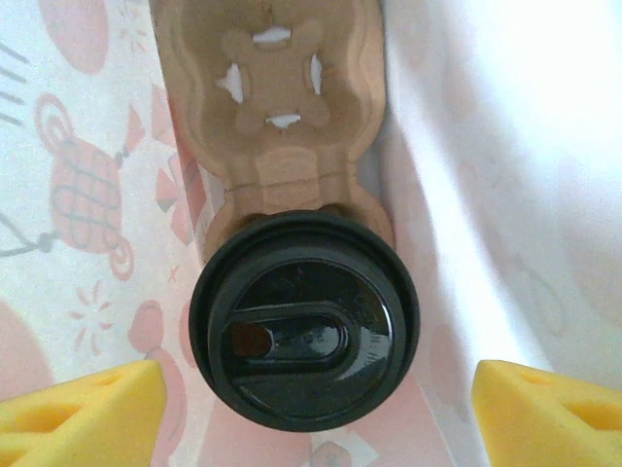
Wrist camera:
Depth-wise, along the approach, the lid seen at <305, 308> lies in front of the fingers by 0.039m.
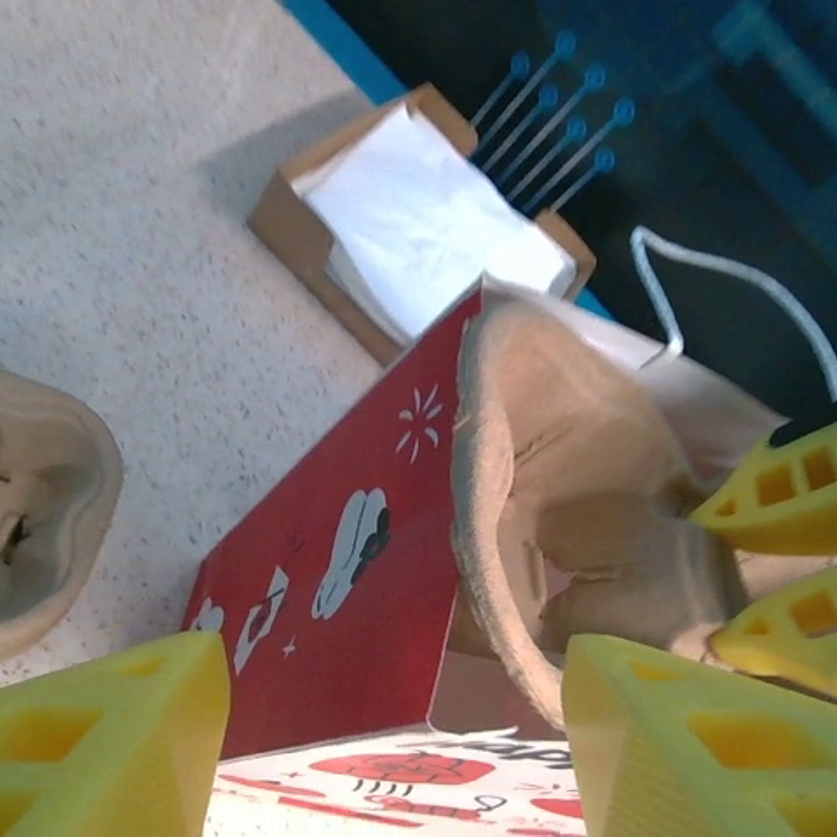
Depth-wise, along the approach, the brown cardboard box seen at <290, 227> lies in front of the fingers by 0.396m.
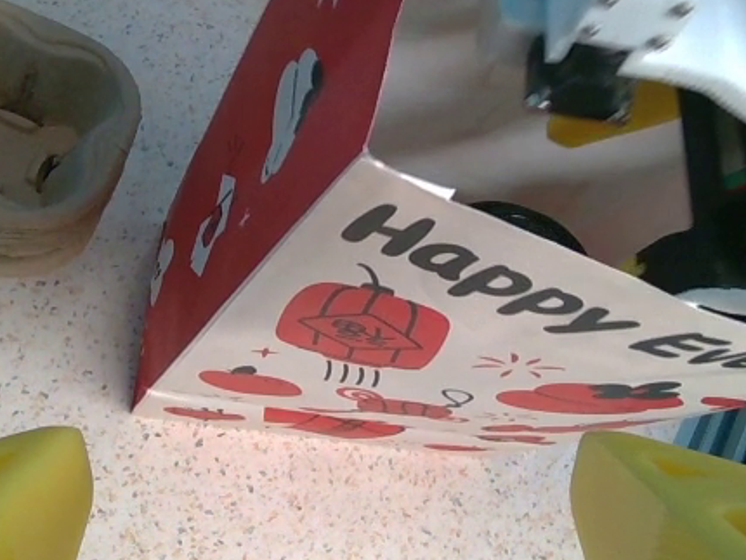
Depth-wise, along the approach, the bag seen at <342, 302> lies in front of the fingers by 0.073m.
